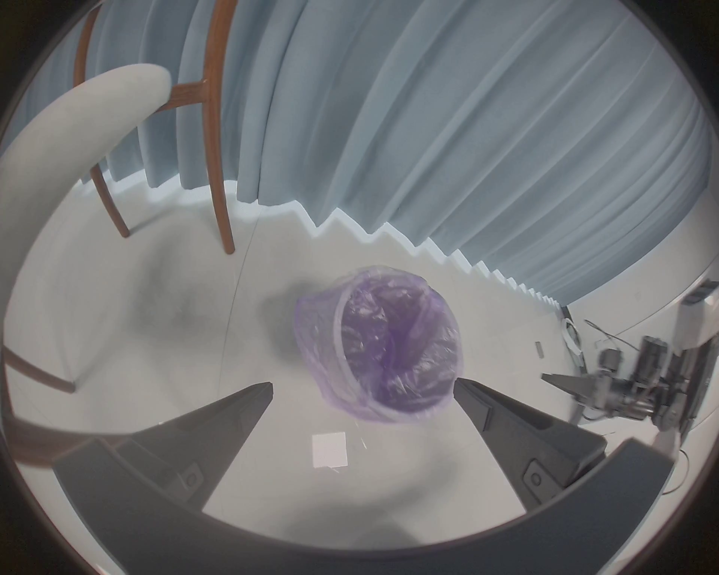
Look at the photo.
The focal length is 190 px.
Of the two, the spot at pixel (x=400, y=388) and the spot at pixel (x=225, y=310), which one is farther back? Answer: The spot at pixel (x=225, y=310) is further away.
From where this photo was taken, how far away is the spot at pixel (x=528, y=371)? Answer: Maybe 31.4 in.
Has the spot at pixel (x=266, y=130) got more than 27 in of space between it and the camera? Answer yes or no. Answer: no
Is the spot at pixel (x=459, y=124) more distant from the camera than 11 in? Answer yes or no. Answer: yes
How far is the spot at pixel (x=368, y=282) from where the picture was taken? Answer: I'd estimate 11.9 in.
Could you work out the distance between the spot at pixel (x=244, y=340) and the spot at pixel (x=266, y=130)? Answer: Looks like 19.2 in.
